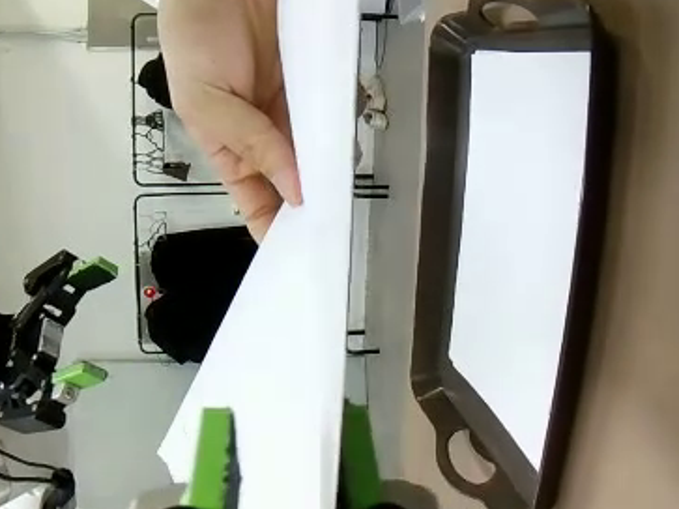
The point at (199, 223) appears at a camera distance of 436 cm.
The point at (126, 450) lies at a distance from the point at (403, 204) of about 264 cm.
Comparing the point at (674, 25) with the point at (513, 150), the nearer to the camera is the point at (674, 25).
